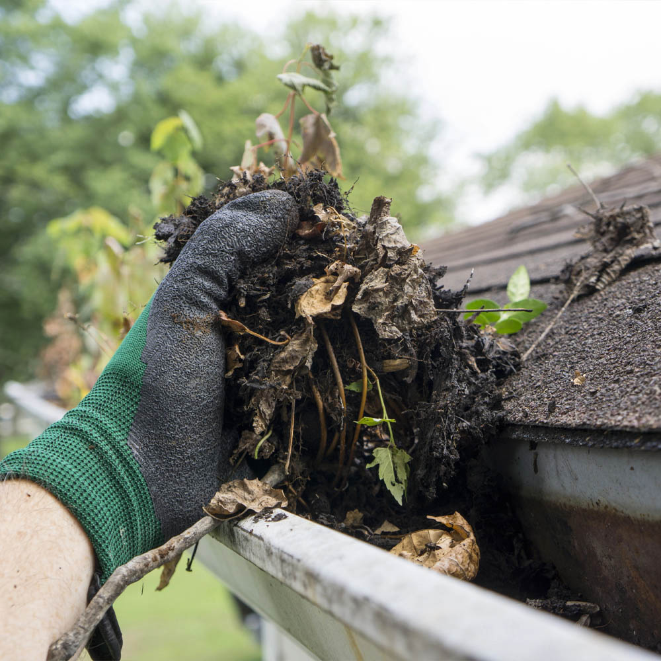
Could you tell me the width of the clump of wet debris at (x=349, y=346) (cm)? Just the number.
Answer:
15
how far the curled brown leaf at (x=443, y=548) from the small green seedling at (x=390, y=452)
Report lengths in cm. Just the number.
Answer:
5
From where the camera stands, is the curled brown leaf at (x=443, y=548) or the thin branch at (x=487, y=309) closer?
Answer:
curled brown leaf
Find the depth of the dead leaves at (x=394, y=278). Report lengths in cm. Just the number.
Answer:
38
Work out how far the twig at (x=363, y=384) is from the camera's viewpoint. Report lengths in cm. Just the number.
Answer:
38
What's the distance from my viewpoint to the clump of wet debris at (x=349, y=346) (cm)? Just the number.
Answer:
40
